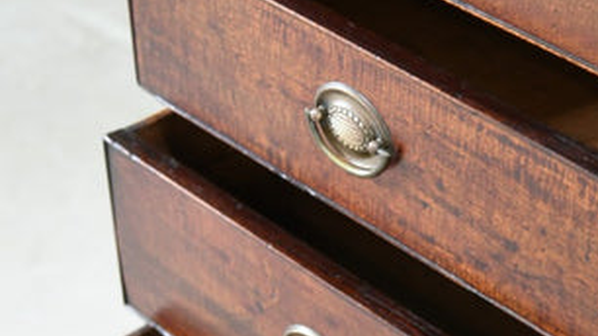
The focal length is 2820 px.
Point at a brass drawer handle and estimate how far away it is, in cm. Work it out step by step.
Position in the image: (350, 129)
Edge pixels: (317, 90), (382, 170)
Apparent size = sqrt((382 - 317)^2 + (170 - 90)^2) = 103 px
Actual size: about 7.8 cm
Distance = focal length * actual size / apparent size = 2820 * 7.8 / 103 = 213.6 cm
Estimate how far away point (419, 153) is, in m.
2.097
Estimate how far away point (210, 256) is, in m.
2.364
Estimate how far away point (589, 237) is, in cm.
198.3
